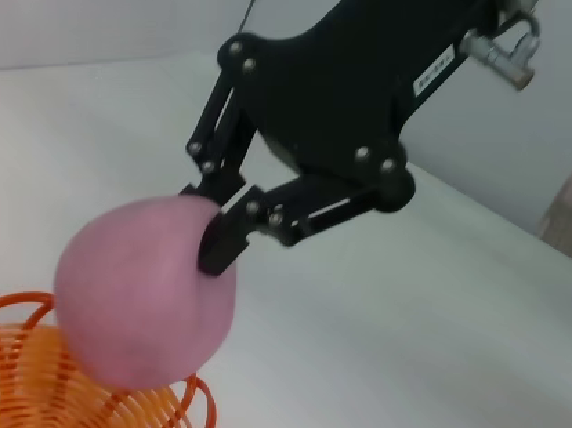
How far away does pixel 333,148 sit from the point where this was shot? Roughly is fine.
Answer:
25 cm
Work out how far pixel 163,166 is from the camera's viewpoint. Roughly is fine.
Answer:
60 cm
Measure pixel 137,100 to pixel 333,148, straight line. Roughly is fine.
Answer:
46 cm
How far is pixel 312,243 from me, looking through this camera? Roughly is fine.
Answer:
59 cm
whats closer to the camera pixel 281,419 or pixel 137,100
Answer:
pixel 281,419
